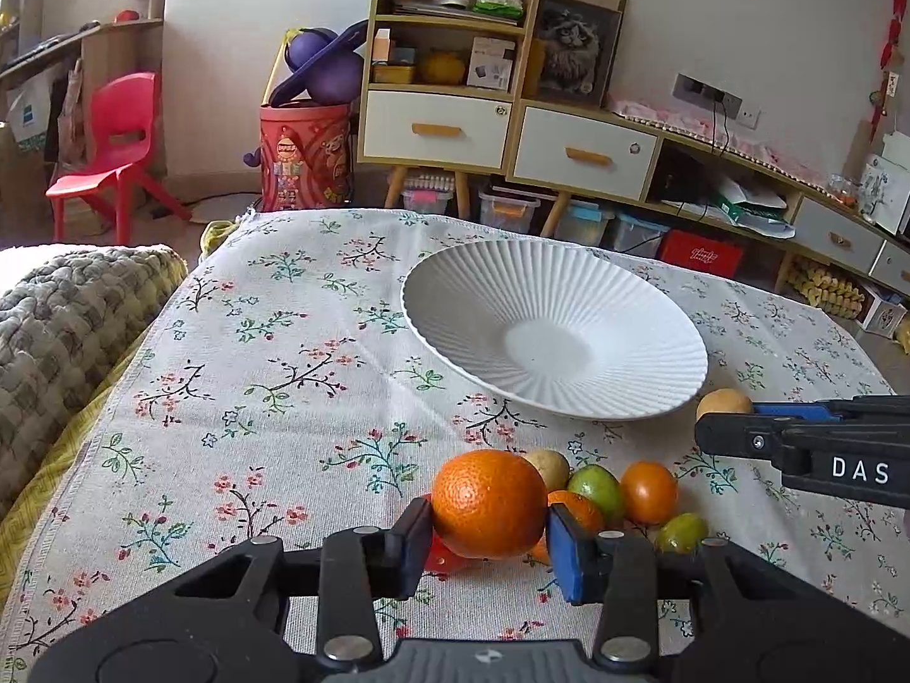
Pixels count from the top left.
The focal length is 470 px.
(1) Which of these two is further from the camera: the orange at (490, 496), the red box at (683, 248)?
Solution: The red box is more distant.
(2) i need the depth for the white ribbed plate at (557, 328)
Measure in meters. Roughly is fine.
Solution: 0.35 meters, roughly.
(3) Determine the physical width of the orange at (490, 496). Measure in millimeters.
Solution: Best guess: 36 millimeters.
